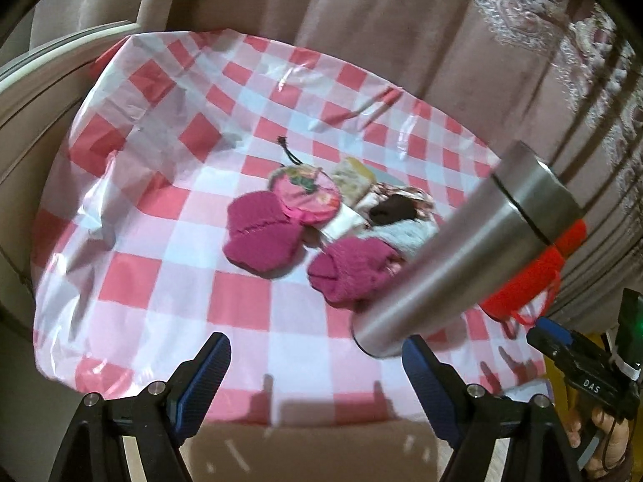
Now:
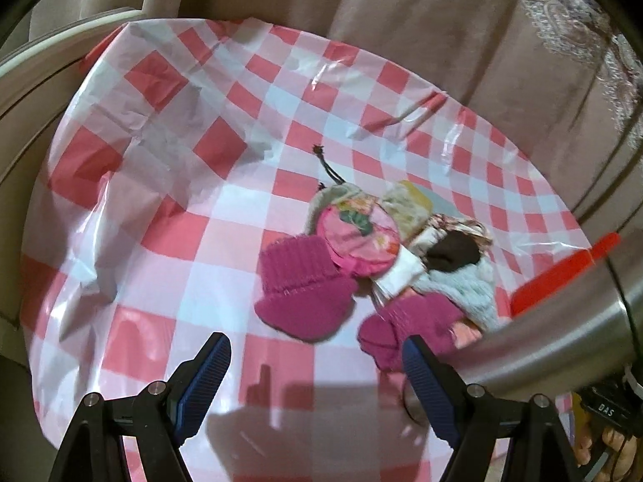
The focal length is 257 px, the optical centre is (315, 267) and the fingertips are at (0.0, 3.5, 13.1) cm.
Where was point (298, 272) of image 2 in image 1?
[255, 217]
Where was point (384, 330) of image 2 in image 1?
[326, 263]
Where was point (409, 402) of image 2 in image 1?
[359, 335]
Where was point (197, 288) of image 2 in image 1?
[180, 238]
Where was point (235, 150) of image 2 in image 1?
[212, 139]
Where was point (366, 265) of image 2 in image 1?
[311, 215]
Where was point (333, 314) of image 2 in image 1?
[283, 249]
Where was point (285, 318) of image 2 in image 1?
[245, 254]
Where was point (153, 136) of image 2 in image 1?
[149, 126]
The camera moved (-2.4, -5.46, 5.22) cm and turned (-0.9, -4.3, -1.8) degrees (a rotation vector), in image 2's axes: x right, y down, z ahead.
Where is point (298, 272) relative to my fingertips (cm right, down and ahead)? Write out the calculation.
Same point in image 1: (255, 217)
Lens distortion: small
With the camera's turn undone = (255, 217) rotated by (0.9, 4.3, 1.8) degrees = (276, 212)
Parallax in y = 212 - 272 = -60 px
Pixels from centre = 212 - 267 = -55 px
Depth = (focal length * move down - pixels from centre * move ahead) / parallax = (257 * (-5.46) - (-55) * 5.22) / (-60) = (-1403.22 - (-287.1)) / (-60) = -1116.12 / (-60) = 18.6 cm
Right of the camera = (x - centre x) * depth / focal length = (298 - 315) * 18.6 / 257 = -1.2 cm
Down from the camera = (y - centre y) * depth / focal length = (272 - 267) * 18.6 / 257 = 0.4 cm
Offset = (right, down, depth) - fingertips = (-1.2, 0.4, 18.6) - (0.0, 3.5, 13.1) = (-1.2, -3.1, 5.5) cm
Between the fingers? no
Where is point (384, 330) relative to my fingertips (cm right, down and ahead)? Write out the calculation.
Same point in image 1: (326, 263)
Lens distortion: small
With the camera's turn undone = (326, 263) rotated by (0.9, 4.3, 1.8) degrees = (346, 260)
Parallax in y = 260 - 330 = -70 px
Pixels from centre = 260 - 267 = -7 px
Depth = (focal length * move down - pixels from centre * move ahead) / parallax = (257 * (-5.46) - (-7) * 5.22) / (-70) = (-1403.22 - (-36.54)) / (-70) = -1366.68 / (-70) = 19.5 cm
Right of the camera ≈ 5.5 cm
Down from the camera ≈ 5.0 cm
Offset = (right, down, depth) - fingertips = (5.5, 5.0, 19.5) - (0.0, 3.5, 13.1) = (5.5, 1.5, 6.4) cm
Between the fingers? no
